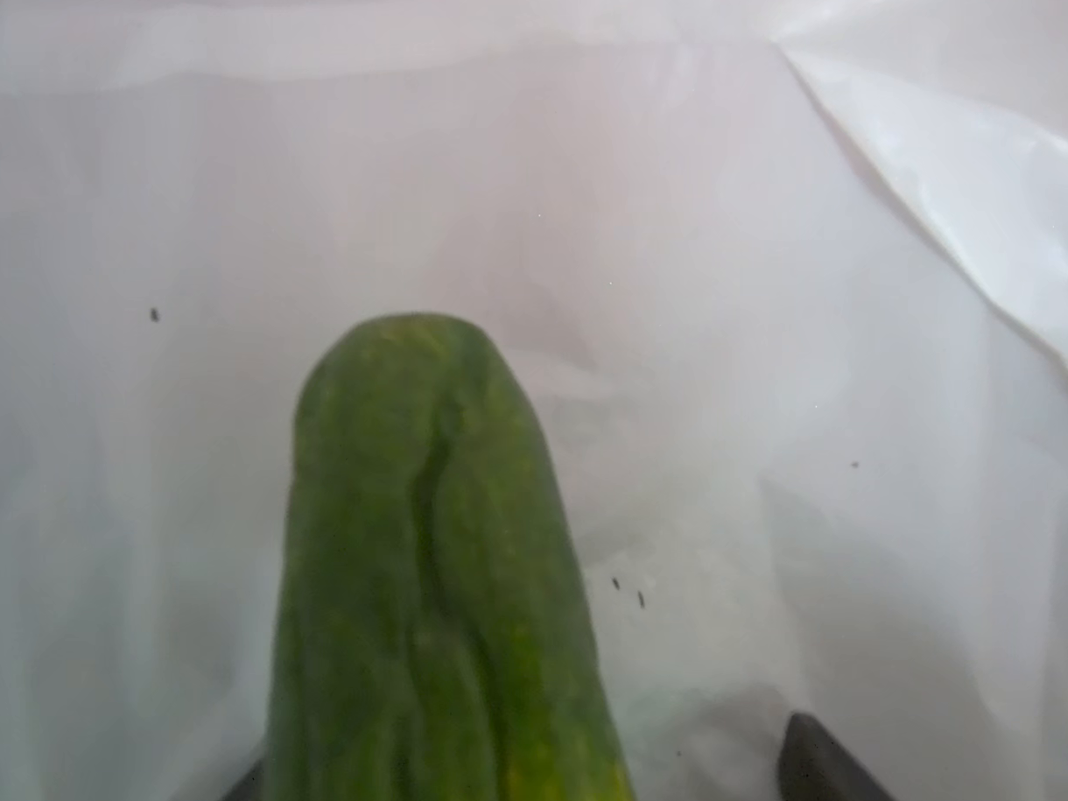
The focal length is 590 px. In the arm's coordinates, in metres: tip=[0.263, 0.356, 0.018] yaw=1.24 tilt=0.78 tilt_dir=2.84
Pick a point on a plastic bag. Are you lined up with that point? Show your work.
Plastic bag: pixel (920, 525)
Going straight down, the gripper lands at: (542, 745)
Gap right in the picture ≈ 0.069 m
Gap up in the picture ≈ 0.033 m
Picture right, in the arm's axes = (cos(yaw), sin(yaw)) = (cos(1.24), sin(1.24)) = (0.325, 0.946)
Picture up, in the arm's axes = (-sin(yaw), cos(yaw)) = (-0.946, 0.325)
Move = gap right × picture right + gap up × picture up = 0.069 × (0.325, 0.946) + 0.033 × (-0.946, 0.325) = (-0.009, 0.076) m
New position = tip + move = (0.263, 0.356) + (-0.009, 0.076) = (0.254, 0.432) m
Length of the move = √((-0.009)² + 0.076²) = 0.077 m
Lined up (within 0.02 m)? 0.077 ≥ 0.02, so no
